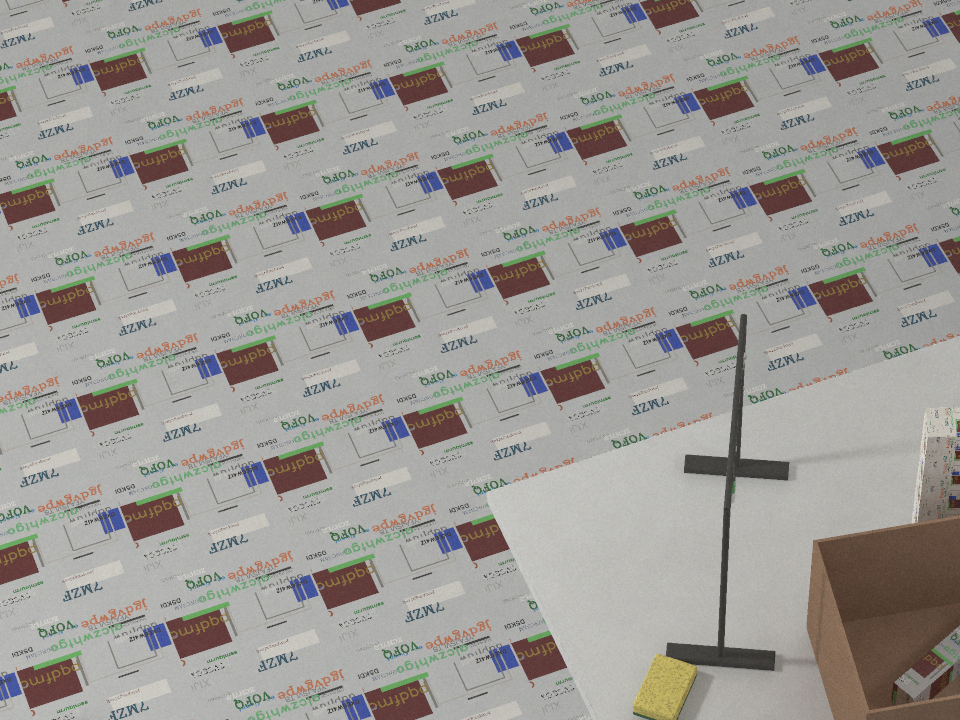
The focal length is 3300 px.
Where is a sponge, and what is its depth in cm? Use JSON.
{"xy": [664, 689], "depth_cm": 479.9}
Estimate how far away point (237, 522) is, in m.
6.129
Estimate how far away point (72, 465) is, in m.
6.226
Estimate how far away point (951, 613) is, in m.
4.893
